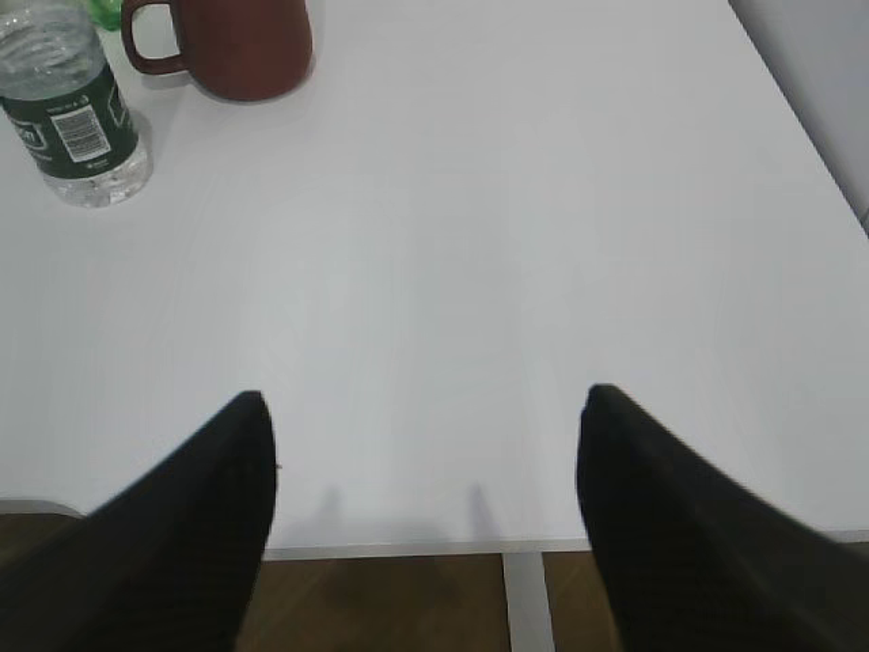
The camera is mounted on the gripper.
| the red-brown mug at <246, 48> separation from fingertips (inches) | 13.1 |
